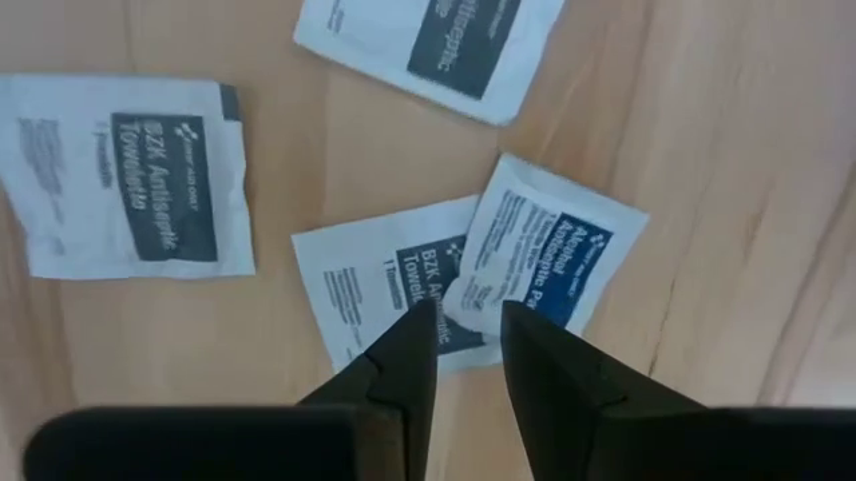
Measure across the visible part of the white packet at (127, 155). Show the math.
Actual size: about 4.9 cm
Edge pixels: (127, 76), (127, 277)
Apparent size = 277 - 76 = 201 px
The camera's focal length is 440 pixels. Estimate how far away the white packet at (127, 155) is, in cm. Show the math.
Distance = focal length * actual size / apparent size = 440 * 4.9 / 201 = 10.7 cm
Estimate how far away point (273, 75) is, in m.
0.100
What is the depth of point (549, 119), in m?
0.112
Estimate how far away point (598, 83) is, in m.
0.111
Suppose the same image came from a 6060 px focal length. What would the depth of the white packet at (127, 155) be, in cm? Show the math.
Distance = focal length * actual size / apparent size = 6060 * 4.9 / 201 = 147.7 cm
